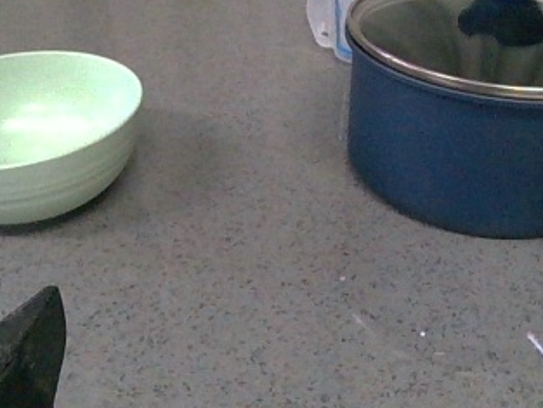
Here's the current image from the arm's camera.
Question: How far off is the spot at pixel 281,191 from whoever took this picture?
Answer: ~15.8 inches

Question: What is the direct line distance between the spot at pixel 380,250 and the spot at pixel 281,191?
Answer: ~2.9 inches

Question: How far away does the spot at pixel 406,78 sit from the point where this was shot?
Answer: ~13.0 inches

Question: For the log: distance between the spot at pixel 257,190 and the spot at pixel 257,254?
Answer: ~2.3 inches

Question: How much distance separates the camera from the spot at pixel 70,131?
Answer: ~17.1 inches

